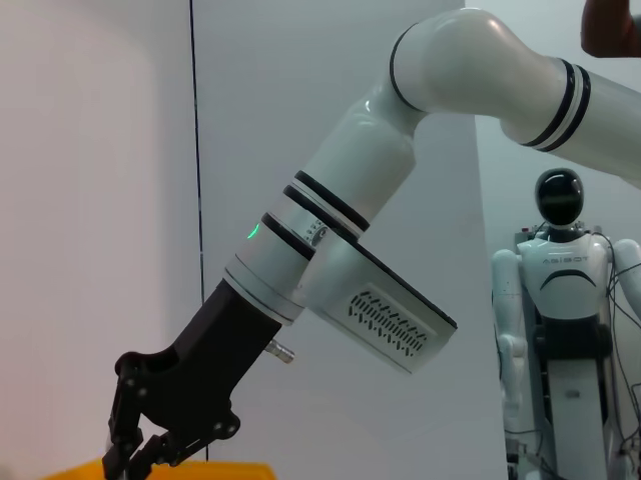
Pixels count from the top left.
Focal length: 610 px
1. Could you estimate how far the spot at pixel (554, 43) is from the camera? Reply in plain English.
Depth: 2.490 m.
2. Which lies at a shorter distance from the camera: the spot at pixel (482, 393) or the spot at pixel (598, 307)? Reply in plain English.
I'd say the spot at pixel (482, 393).
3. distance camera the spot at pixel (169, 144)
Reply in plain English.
About 0.829 m.
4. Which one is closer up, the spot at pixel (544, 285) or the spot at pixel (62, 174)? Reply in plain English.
The nearer one is the spot at pixel (62, 174).
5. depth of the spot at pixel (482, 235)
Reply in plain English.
0.770 m or so.
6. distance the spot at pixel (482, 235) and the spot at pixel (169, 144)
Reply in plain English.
My estimate is 0.429 m.
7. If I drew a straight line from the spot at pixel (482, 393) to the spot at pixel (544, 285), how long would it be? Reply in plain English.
Somewhere around 1.537 m.
